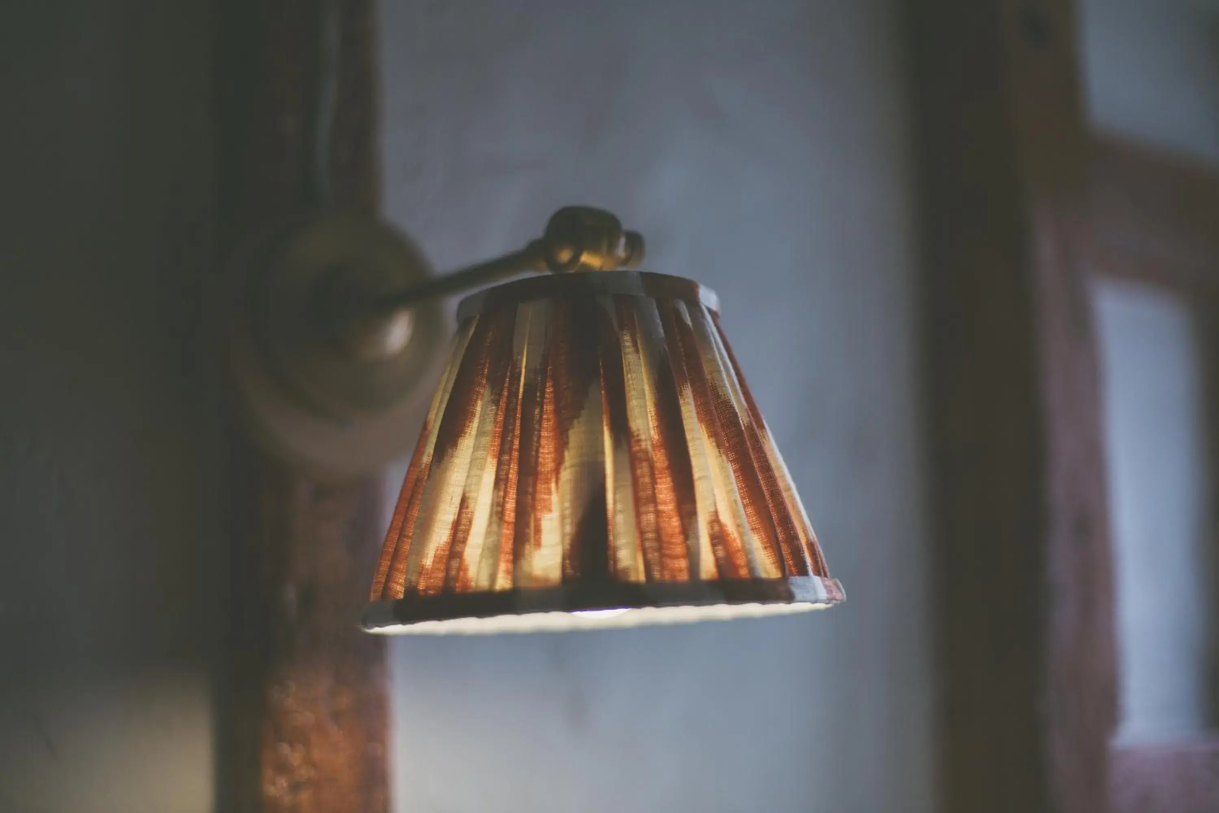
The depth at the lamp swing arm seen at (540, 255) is 69.2cm.
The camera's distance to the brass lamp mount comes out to 84.5cm.
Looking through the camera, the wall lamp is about 65.1cm away.
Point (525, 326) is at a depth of 66.8cm.
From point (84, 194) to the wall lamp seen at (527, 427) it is 28.2cm.
